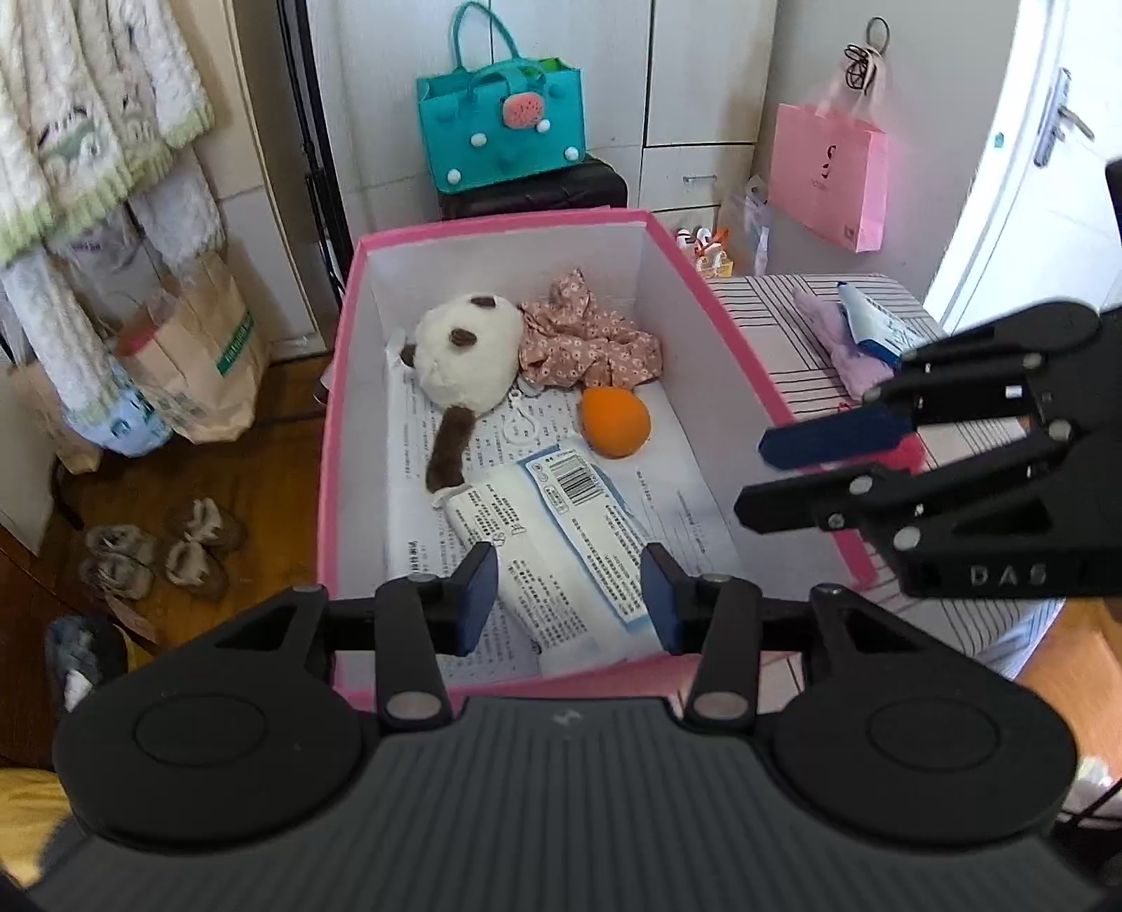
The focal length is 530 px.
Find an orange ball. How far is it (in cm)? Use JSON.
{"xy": [616, 422], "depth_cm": 31.9}
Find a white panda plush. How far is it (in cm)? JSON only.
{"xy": [466, 351], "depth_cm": 31.4}
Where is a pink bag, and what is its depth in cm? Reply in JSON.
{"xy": [827, 175], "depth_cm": 89.3}
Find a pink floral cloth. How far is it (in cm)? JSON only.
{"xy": [589, 337], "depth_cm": 36.4}
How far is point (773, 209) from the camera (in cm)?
118.4
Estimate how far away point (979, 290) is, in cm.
80.2
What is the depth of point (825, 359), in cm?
41.3
